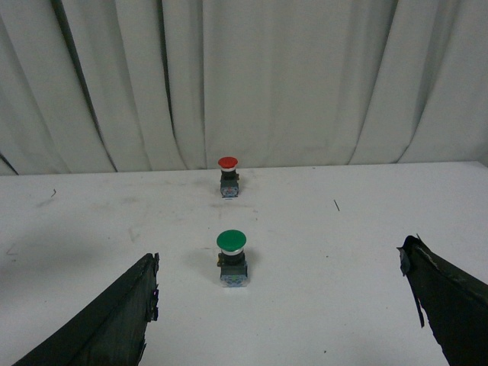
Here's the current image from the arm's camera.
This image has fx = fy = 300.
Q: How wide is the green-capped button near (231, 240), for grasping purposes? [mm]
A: 37 millimetres
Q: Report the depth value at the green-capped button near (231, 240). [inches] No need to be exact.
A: 15 inches
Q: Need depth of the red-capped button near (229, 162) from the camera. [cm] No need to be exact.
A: 58 centimetres
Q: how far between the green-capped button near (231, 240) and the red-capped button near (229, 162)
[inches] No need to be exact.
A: 9 inches
